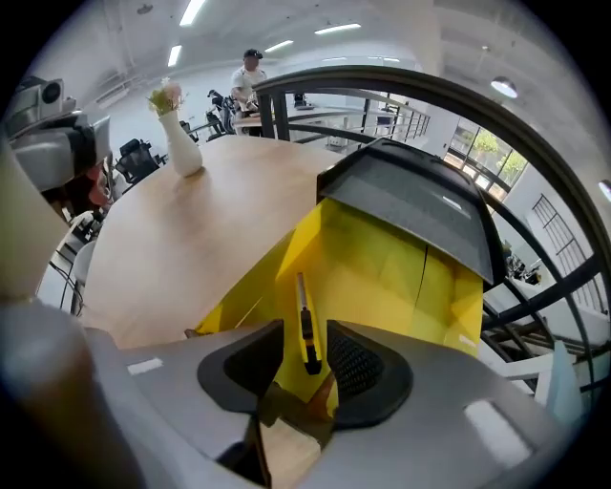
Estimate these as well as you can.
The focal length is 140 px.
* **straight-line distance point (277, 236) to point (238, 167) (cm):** 29.9
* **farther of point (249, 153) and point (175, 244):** point (249, 153)
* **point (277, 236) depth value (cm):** 20.4
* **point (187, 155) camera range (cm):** 32.0
